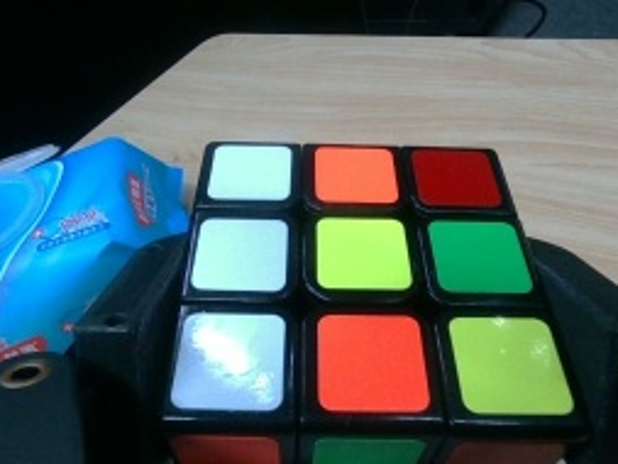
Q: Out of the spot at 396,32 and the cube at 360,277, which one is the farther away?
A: the spot at 396,32
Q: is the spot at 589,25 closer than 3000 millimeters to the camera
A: yes
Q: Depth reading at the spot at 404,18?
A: 1489 millimeters
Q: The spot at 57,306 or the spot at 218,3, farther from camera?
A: the spot at 218,3
